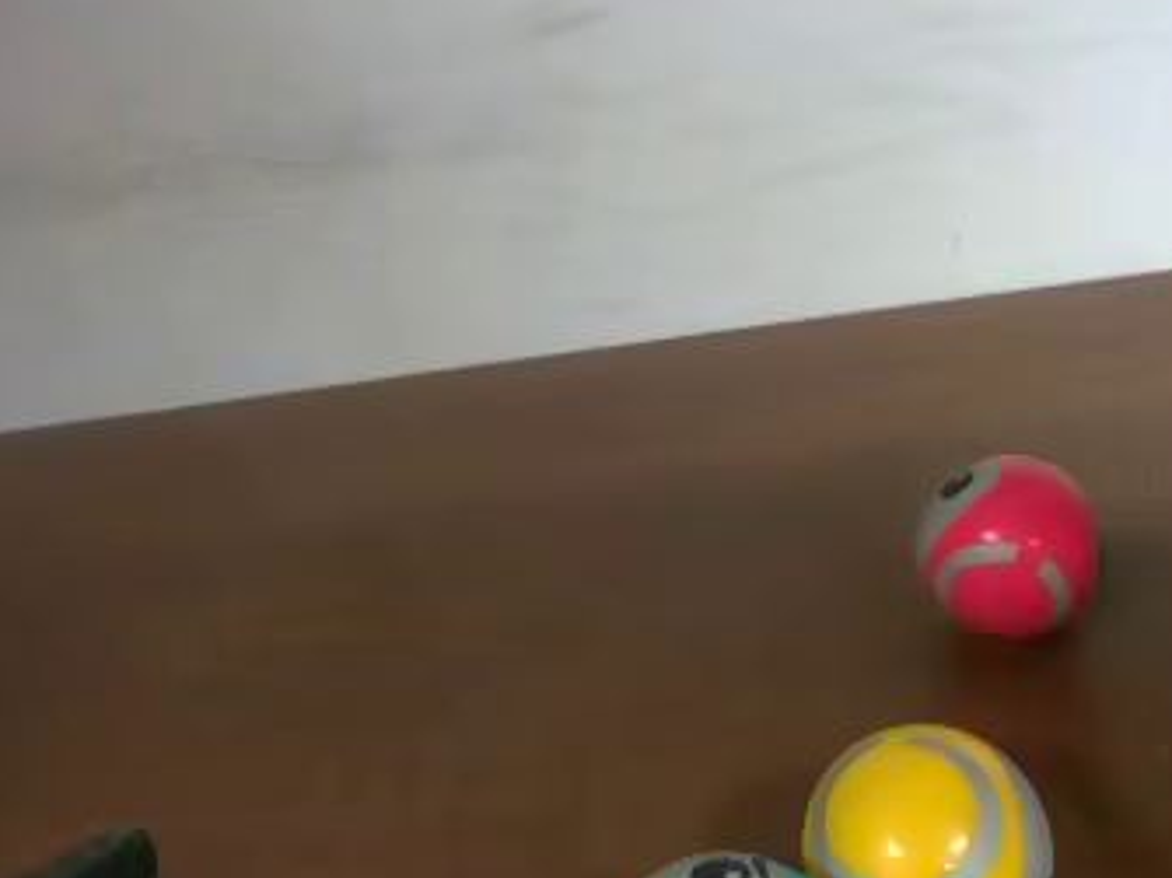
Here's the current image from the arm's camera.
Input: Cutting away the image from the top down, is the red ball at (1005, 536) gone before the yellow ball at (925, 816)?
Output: Yes
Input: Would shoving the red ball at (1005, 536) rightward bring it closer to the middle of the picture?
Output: No
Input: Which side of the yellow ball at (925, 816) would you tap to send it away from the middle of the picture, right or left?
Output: Left
